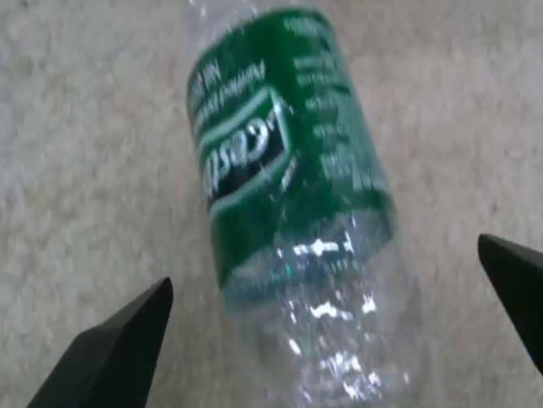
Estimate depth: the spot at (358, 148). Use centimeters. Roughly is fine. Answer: It's 10 centimeters away.
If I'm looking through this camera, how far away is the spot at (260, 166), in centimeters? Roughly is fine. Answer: 10 centimeters from the camera.
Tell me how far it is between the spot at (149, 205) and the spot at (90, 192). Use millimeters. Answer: That's roughly 23 millimeters.
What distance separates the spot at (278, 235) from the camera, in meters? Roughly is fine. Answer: It's 0.10 meters away.
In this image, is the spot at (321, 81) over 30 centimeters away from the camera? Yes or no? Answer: No
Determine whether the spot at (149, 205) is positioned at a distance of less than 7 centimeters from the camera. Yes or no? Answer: No
